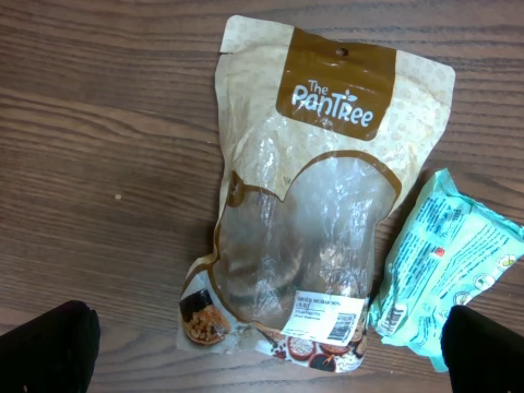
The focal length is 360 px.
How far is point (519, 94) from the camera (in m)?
0.242
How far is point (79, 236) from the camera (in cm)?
25.7
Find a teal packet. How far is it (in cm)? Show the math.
Pixel: (459, 245)
Opposite edges: (390, 344), (484, 207)
Apparent size = sqrt((484 - 390)**2 + (344 - 207)**2) = 166 px
True size ~ 11.3 cm
Depth = focal length * true size / apparent size = 360 * 11.3 / 166 = 24.5 cm
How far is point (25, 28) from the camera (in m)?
0.233
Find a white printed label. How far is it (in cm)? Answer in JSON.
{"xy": [325, 314], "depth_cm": 22.9}
